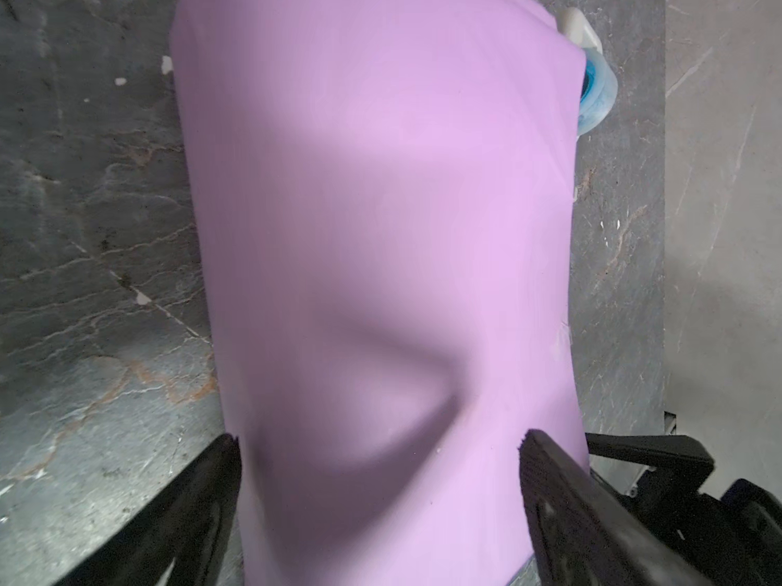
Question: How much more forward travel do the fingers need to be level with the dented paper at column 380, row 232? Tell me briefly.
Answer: 1.9 cm along the approach axis.

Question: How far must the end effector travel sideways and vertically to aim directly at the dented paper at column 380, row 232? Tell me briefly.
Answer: 0.1 cm right and 5.4 cm up, then it's aligned.

